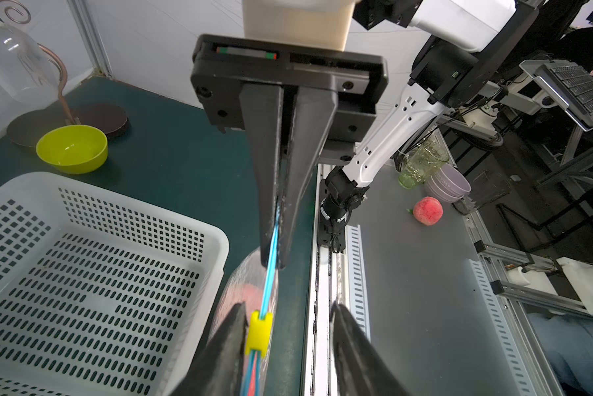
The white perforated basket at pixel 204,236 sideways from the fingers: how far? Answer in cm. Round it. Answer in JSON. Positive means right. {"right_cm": -15}
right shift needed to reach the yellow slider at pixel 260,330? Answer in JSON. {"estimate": false}
